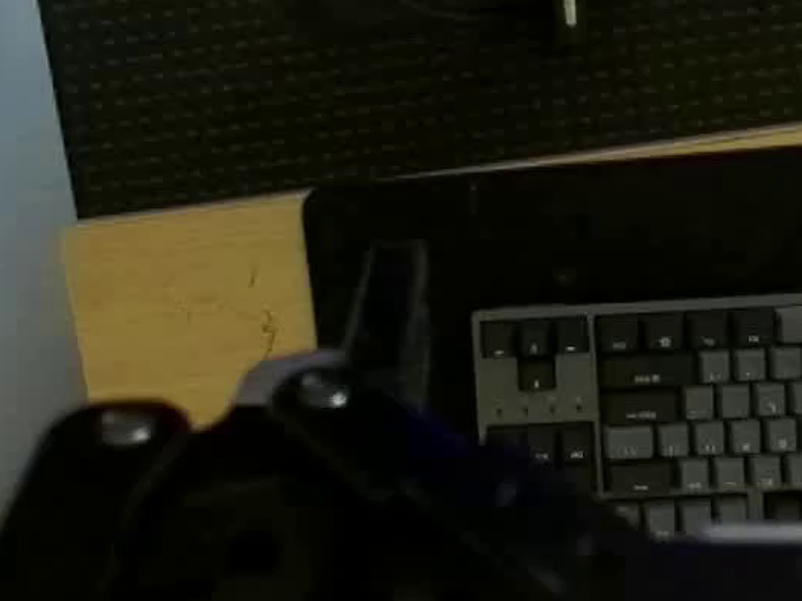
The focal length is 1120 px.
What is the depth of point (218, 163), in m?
1.460
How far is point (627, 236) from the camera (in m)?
0.630
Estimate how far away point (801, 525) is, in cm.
59.5
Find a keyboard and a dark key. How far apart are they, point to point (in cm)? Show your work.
Keyboard: pixel (781, 407), depth ≈ 60.4 cm
Dark key: pixel (646, 407), depth ≈ 60.9 cm
Difference across the image ≈ 7.3 cm
Depth difference = 60.9 - 60.4 = 0.5 cm
Distance = sqrt(difference across the image^2 + depth difference^2) = sqrt(7.3^2 + 0.5^2) = 7.3 cm
